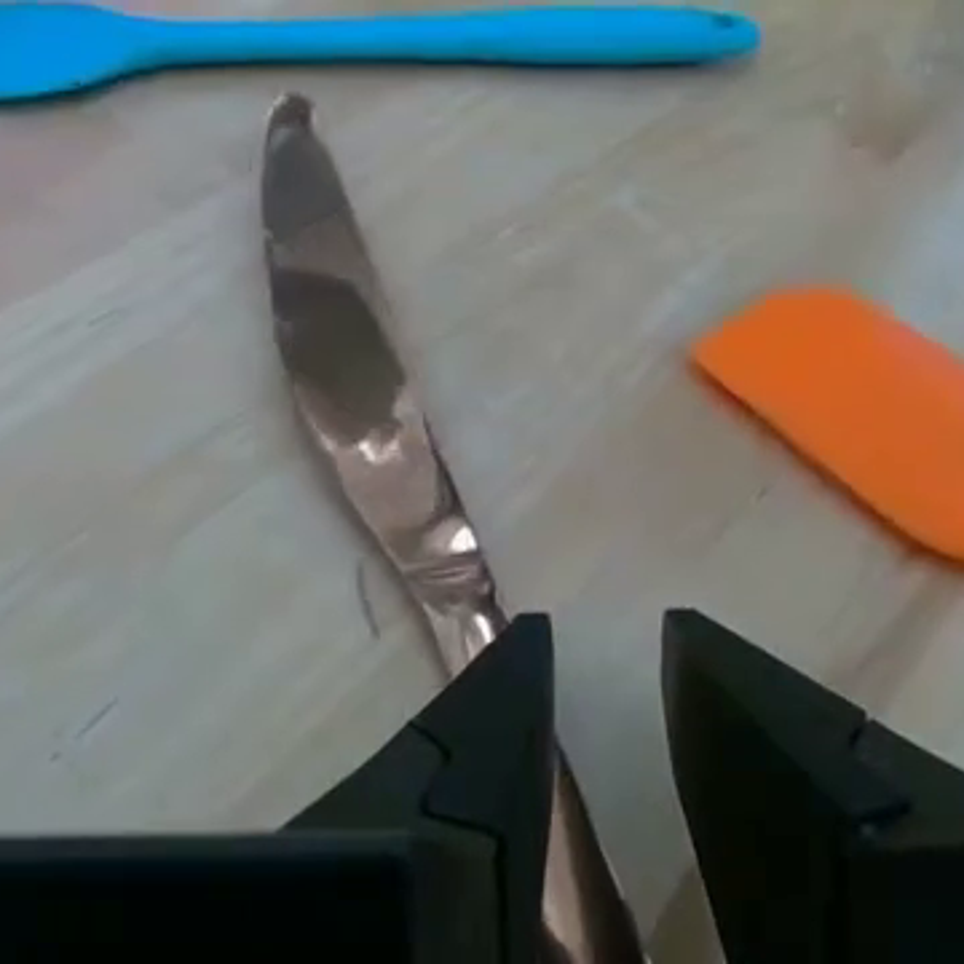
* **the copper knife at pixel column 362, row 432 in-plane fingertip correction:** left: 34 mm, up: 18 mm
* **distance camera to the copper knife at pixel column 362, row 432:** 133 mm
